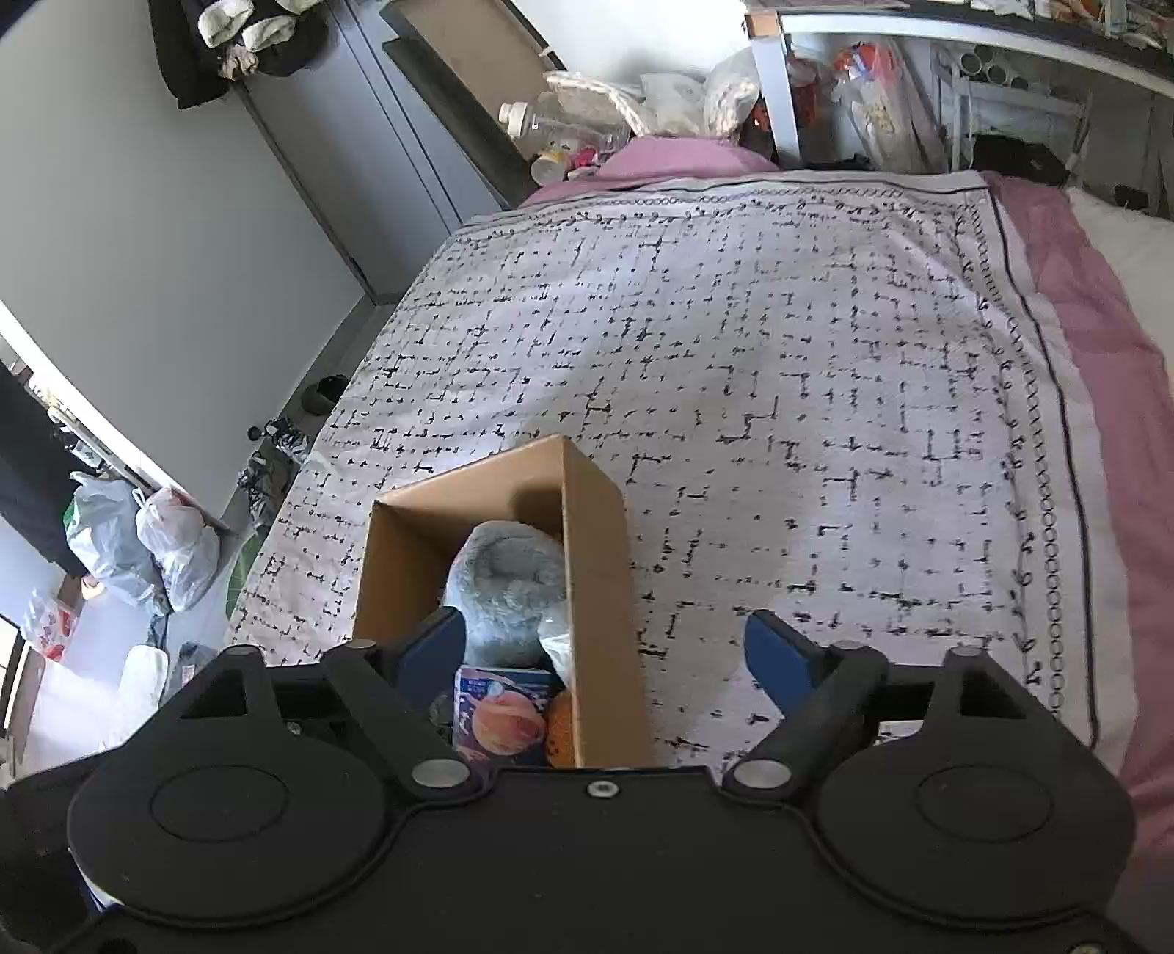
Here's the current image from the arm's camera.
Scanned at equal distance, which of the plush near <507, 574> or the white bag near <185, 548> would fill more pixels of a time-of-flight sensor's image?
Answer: the white bag
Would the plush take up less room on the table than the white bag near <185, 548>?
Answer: yes
